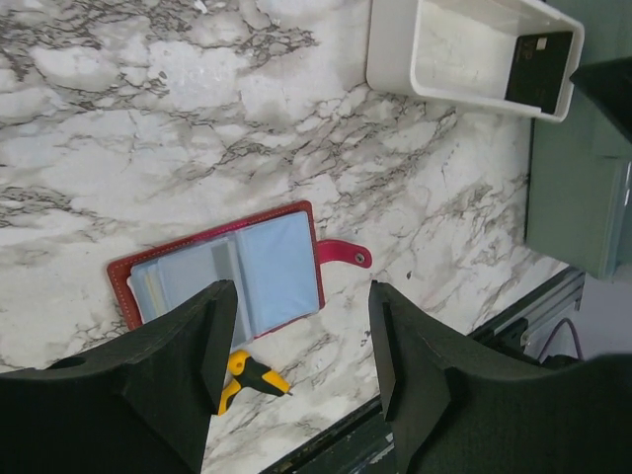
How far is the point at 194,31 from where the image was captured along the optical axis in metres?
0.24

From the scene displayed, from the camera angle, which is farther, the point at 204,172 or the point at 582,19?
the point at 582,19

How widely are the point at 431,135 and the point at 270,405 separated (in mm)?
311

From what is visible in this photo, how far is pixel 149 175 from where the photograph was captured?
249 millimetres

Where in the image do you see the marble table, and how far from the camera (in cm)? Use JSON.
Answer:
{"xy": [148, 118], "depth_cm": 24.0}

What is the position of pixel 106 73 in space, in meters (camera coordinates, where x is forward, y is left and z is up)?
(0.221, 0.123, 0.097)

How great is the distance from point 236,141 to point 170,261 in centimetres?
9.6

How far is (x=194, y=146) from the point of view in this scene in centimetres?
26.1

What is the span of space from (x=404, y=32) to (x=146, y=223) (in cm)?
22.6

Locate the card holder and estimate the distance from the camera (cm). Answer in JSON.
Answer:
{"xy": [227, 272], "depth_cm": 28.8}

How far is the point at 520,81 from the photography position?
44.2cm

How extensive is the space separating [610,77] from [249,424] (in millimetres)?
401

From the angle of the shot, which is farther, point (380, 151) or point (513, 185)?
point (513, 185)

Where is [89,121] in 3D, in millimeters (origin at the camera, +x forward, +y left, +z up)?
(222, 133, 69)

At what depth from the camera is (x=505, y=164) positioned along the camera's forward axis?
0.50m

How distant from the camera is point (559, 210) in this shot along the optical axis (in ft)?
1.68

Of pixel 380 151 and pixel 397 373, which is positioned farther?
pixel 380 151

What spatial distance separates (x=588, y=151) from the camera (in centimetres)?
45.4

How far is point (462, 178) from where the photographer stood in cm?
44.9
